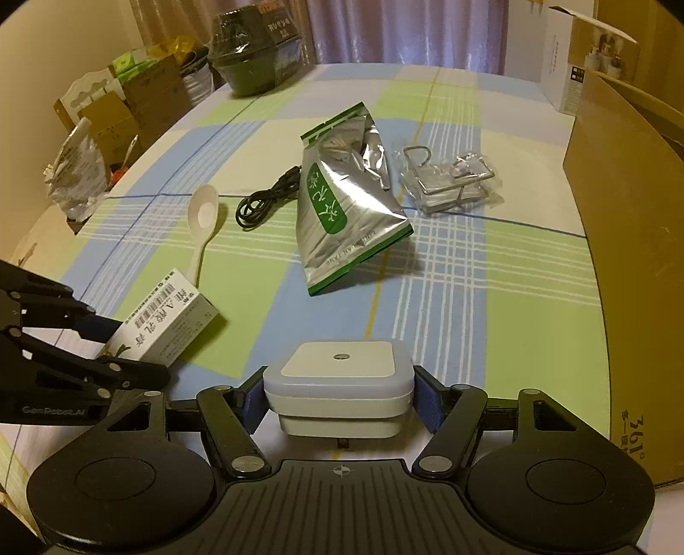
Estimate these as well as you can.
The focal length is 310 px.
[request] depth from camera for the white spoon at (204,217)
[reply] 0.282m
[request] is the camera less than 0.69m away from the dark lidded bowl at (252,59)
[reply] yes
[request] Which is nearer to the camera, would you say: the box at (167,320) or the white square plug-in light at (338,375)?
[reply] the white square plug-in light
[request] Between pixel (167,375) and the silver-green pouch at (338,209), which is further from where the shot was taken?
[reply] the silver-green pouch at (338,209)
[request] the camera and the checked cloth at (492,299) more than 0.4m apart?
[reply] no
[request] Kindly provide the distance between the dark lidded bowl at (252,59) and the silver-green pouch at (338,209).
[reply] 0.399m
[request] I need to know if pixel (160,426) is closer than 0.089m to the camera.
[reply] yes
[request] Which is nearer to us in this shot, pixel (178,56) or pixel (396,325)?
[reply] pixel (396,325)
